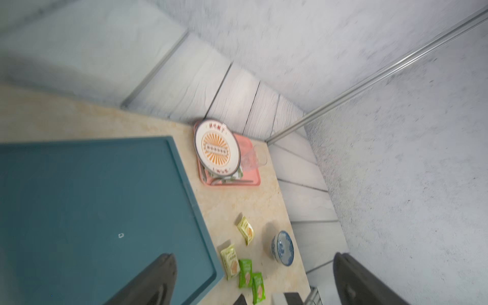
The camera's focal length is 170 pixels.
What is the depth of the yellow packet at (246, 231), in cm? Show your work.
Physical size ≈ 7.7 cm
Endpoints: (241, 220), (251, 240)
Size in the image = √((251 − 241)² + (240 − 220)²) = 22 px
Depth = focal length × physical size / size in the image = 170 × 7.7 / 22 = 59.5 cm
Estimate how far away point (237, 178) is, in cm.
65.1
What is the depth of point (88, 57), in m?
0.326
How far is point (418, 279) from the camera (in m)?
0.589
